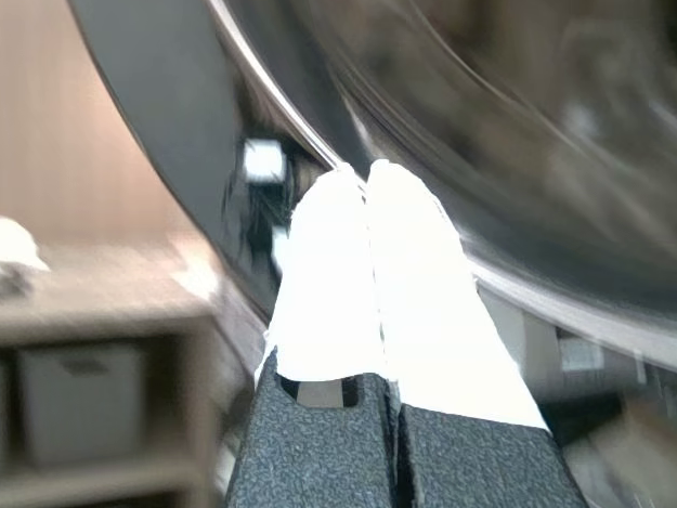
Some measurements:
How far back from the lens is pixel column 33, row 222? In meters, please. Roughly 1.85 metres
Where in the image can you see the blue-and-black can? Not found
